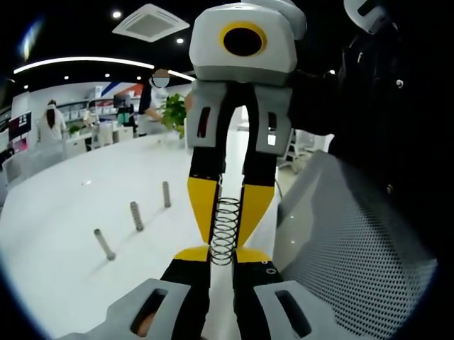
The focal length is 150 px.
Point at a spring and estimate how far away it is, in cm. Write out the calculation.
Position in the image: (221, 240)
Edge pixels: (213, 229), (236, 233)
Size in the image = √((236 - 213)² + (233 - 229)²) = 23 px
True size ≈ 1.6 cm
Distance = focal length · true size / size in the image = 150 · 1.6 / 23 = 10.4 cm
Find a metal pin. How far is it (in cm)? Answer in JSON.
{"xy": [111, 255], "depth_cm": 15.4}
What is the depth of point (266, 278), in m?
0.06
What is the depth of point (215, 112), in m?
0.10
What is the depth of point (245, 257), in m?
0.08
